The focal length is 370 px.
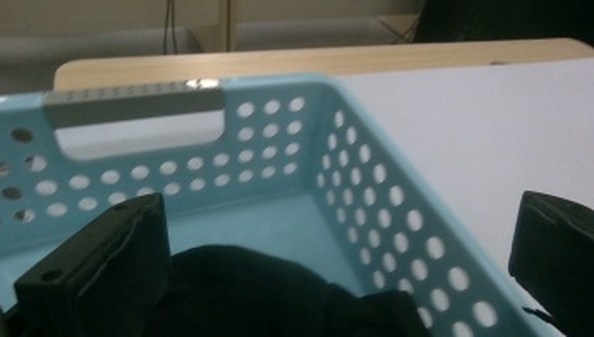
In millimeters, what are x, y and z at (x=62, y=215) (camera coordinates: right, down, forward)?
(-126, 25, 199)

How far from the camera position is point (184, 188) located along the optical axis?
0.721ft

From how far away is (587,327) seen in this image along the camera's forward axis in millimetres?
69

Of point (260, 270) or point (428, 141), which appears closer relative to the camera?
point (260, 270)

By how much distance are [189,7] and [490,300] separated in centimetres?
141.5

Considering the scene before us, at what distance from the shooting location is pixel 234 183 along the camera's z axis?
0.759 feet

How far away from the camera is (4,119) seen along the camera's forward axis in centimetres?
16.3

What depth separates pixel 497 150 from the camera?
33.5cm

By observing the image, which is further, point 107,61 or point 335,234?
point 107,61

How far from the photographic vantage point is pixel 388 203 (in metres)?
0.174

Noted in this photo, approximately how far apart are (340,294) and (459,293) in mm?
62

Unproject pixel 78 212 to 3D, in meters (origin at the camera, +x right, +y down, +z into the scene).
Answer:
(-0.119, 0.024, 0.202)

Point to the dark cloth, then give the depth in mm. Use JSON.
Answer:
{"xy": [263, 320], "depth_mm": 177}

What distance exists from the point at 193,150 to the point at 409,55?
0.384m

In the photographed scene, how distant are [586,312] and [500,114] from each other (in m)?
0.361

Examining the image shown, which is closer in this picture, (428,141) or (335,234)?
(335,234)

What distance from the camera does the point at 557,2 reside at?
1139 millimetres

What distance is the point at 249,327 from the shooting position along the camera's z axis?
0.175 m
